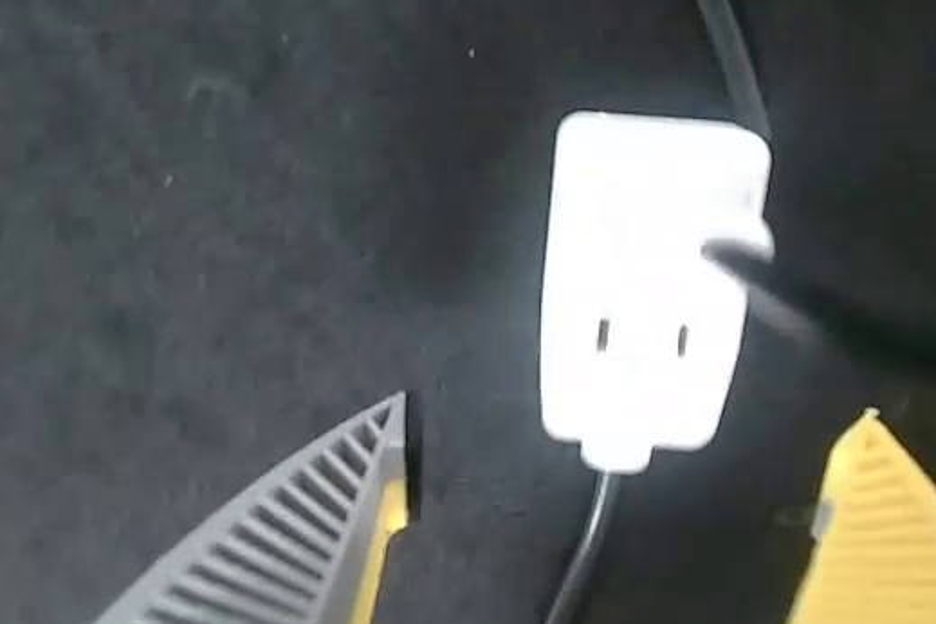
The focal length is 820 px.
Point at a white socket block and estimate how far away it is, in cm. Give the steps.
Location: (650, 294)
Endpoints: (543, 285), (745, 304)
Size in the image = sqrt((745 - 543)^2 + (304 - 285)^2) = 203 px
Actual size: about 3.0 cm
Distance = focal length * actual size / size in the image = 820 * 3.0 / 203 = 12.1 cm
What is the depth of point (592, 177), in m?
0.120
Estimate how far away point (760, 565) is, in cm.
15.7
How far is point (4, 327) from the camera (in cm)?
14.9
